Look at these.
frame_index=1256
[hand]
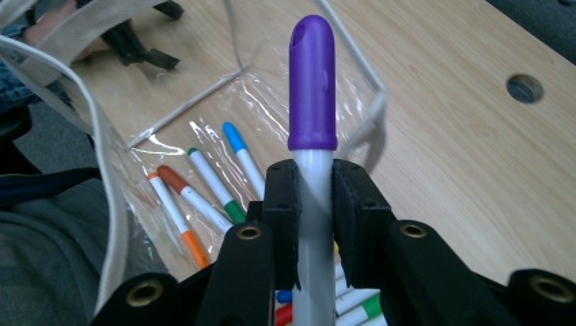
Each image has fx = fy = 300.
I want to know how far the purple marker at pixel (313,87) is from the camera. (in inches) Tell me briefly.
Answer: Its depth is about 4.5 inches.
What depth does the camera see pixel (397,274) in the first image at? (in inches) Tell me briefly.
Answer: Depth: 2.7 inches.
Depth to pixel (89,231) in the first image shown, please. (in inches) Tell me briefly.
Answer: Estimated at 14.5 inches.
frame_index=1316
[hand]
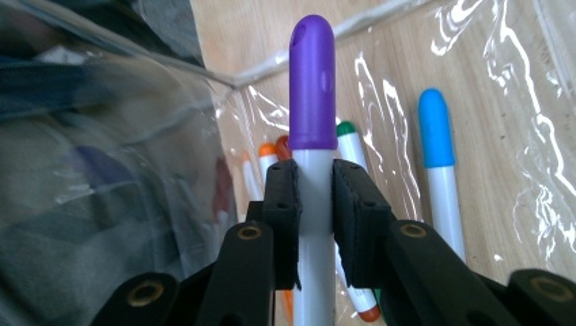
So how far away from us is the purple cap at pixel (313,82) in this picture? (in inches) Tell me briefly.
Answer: 4.6 inches from the camera.
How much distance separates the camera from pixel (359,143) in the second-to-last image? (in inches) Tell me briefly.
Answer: It's 7.9 inches away.
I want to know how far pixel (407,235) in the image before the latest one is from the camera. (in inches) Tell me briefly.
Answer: The camera is 2.8 inches from pixel (407,235) in the image before the latest one.
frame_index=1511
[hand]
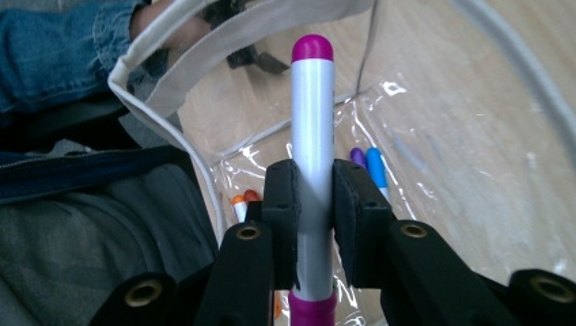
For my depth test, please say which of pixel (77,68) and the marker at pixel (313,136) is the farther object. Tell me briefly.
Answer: It's pixel (77,68).
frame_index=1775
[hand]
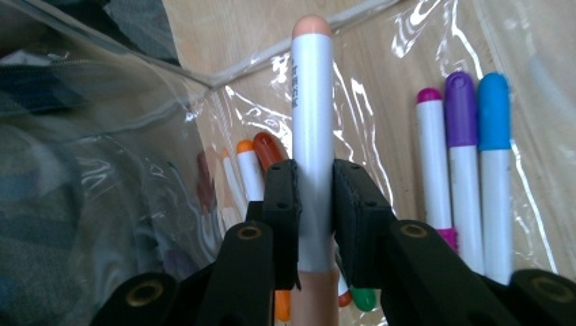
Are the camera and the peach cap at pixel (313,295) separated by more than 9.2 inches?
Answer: no
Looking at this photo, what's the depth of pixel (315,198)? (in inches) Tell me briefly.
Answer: About 4.3 inches from the camera.
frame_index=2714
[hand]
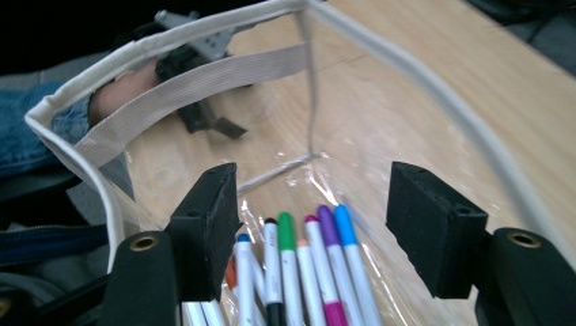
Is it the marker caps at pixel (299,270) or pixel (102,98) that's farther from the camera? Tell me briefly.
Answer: Pixel (102,98) is more distant.
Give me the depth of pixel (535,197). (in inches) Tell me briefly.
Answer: Approximately 12.5 inches.
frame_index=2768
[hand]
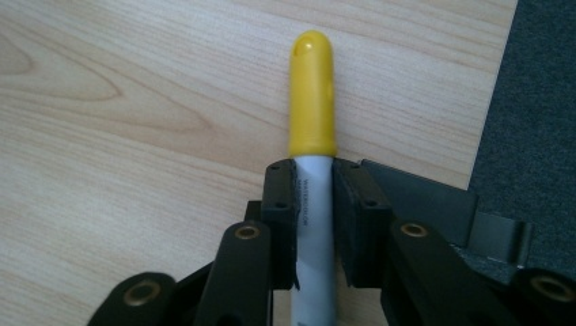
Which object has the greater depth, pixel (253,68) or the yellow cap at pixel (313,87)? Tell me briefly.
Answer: Pixel (253,68) is further.
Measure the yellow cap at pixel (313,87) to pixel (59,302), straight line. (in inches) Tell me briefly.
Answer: About 4.7 inches.
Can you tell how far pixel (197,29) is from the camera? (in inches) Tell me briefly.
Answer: 4.9 inches or so.
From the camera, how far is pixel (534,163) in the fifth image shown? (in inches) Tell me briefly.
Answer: 13.6 inches.
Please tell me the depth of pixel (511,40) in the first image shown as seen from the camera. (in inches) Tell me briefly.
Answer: Roughly 17.1 inches.
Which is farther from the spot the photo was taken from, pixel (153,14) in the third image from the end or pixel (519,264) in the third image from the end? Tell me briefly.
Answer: Pixel (153,14) in the third image from the end is the more distant one.
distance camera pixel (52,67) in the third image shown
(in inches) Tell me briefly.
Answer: Its depth is about 14.1 inches.
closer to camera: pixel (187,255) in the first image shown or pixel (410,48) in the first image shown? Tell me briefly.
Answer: Looks like pixel (187,255) in the first image shown.
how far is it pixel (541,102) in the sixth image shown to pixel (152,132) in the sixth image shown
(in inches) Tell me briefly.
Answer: I get 35.6 inches.
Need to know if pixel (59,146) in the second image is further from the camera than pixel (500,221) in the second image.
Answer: yes
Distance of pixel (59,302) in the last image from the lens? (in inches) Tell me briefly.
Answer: Close to 4.3 inches.
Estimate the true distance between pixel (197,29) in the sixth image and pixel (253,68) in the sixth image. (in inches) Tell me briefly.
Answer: About 1.2 inches.
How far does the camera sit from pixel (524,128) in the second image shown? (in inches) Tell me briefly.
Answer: Estimated at 6.6 inches.
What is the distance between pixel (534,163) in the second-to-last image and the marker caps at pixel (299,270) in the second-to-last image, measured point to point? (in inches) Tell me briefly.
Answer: ~12.0 inches
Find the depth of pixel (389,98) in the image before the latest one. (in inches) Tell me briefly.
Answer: Somewhere near 16.2 inches.
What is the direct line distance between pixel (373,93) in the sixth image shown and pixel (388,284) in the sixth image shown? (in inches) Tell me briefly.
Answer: I get 3.0 inches.
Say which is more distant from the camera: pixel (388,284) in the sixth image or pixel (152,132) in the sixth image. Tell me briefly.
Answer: Pixel (152,132) in the sixth image lies farther out.
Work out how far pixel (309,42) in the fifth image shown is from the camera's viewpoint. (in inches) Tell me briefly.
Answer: About 9.1 inches.
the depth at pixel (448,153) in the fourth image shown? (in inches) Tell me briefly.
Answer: 7.3 inches.
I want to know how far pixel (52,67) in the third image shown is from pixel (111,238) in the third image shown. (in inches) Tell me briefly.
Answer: 8.8 inches
